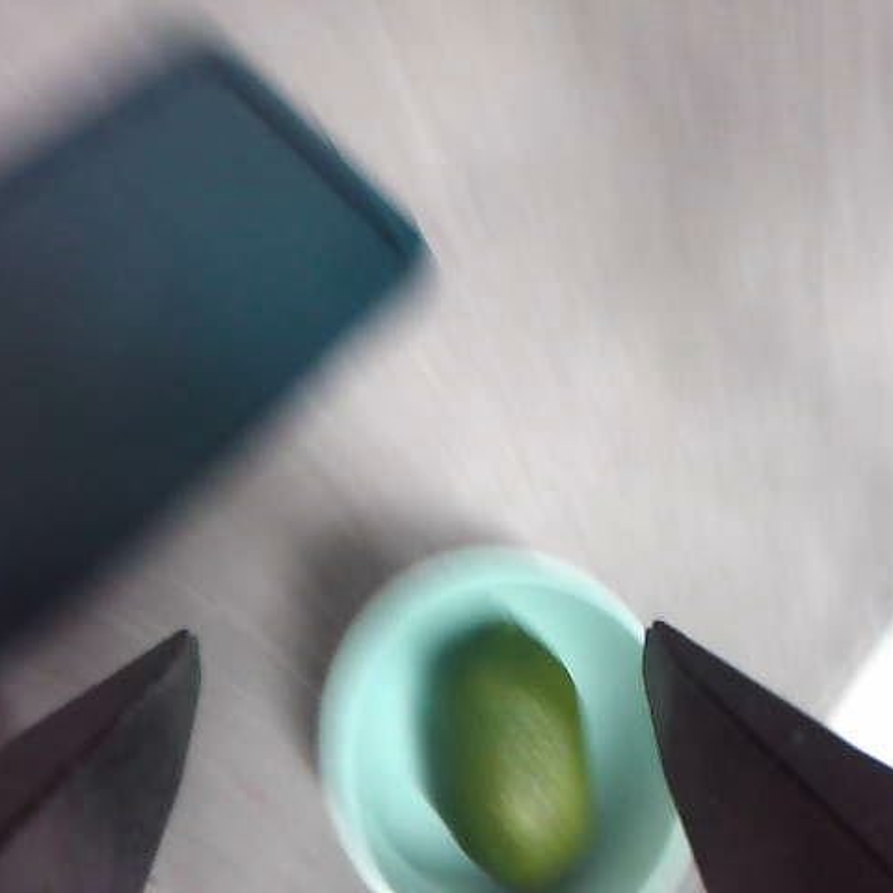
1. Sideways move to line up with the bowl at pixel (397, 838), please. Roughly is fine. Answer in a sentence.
Taken left-right from the claw, the bowl at pixel (397, 838) is located 1 centimeter to the left.
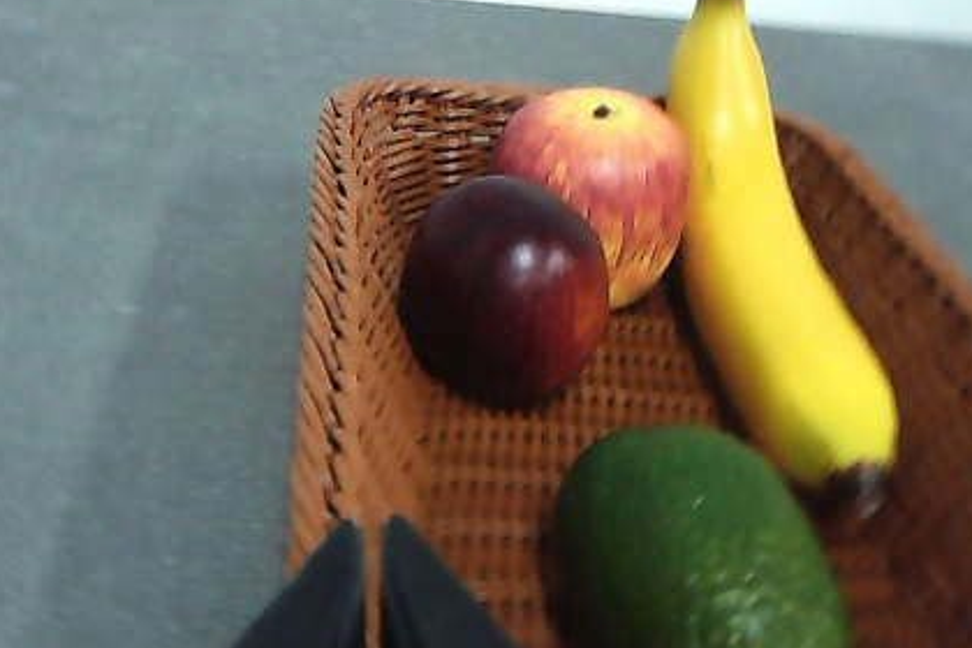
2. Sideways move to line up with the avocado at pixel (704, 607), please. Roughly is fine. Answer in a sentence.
Taken left-right from the claw, the avocado at pixel (704, 607) is located 6 centimeters to the right.
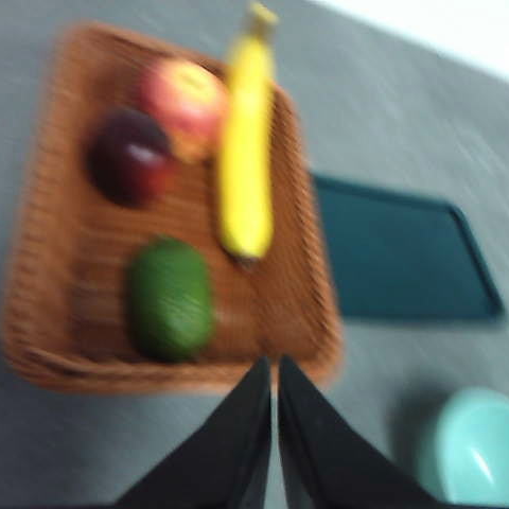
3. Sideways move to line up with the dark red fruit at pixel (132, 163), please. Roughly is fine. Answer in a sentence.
Taken left-right from the claw, the dark red fruit at pixel (132, 163) is located 10 centimeters to the left.
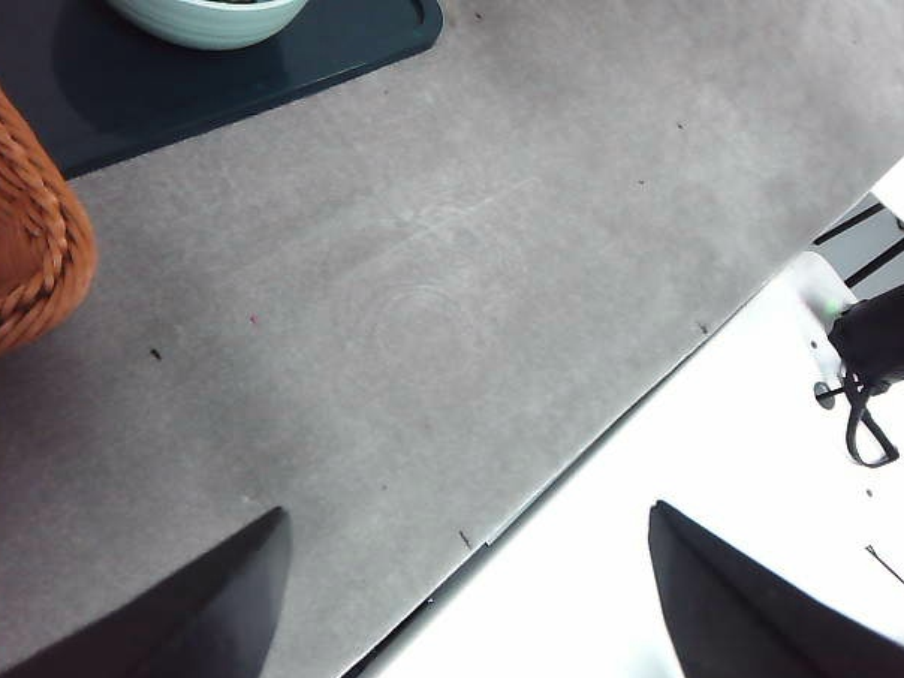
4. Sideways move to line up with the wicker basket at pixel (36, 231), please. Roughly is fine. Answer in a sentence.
Taken left-right from the claw, the wicker basket at pixel (36, 231) is located 14 centimeters to the left.
